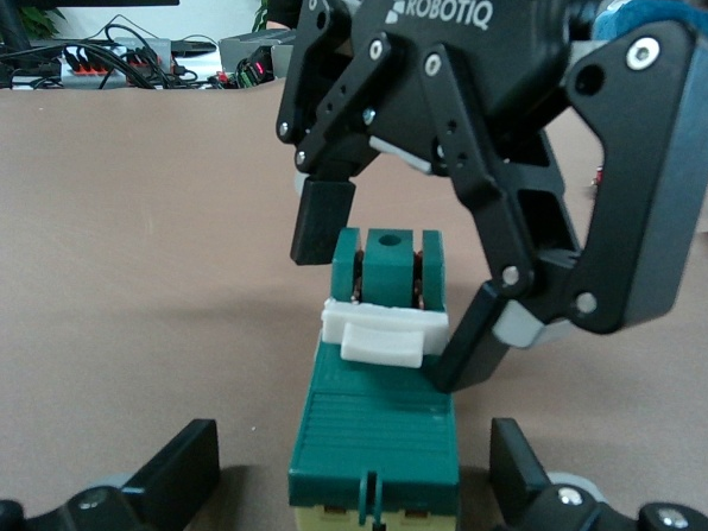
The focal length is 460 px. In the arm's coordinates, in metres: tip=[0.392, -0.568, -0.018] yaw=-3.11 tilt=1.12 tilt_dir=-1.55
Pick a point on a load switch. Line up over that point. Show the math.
Load switch: at (378, 427)
Where the gripper would land: (354, 445)
Error right in the picture ≈ 0.008 m
Error up in the picture ≈ -0.023 m, ignoring height (the point only appears above the landing spot because of the viewpoint)
Picture right, in the arm's axes = (cos(yaw), sin(yaw)) = (cos(-3.11), sin(-3.11)) = (-1.000, -0.032)
Picture up, in the arm's axes = (-sin(yaw), cos(yaw)) = (0.032, -1.000)
Move = error right · picture right + error up · picture up = 0.008 · (-1.000, -0.032) + (-0.023) · (0.032, -1.000) = (-0.009, 0.023) m
Goal = tip + move = (0.392, -0.568) + (-0.009, 0.023) = (0.383, -0.545) m
Length of the move = √((-0.009)² + 0.023²) = 0.025 m
Lined up before the move (within 0.02 m)? 0.025 ≥ 0.02, so no
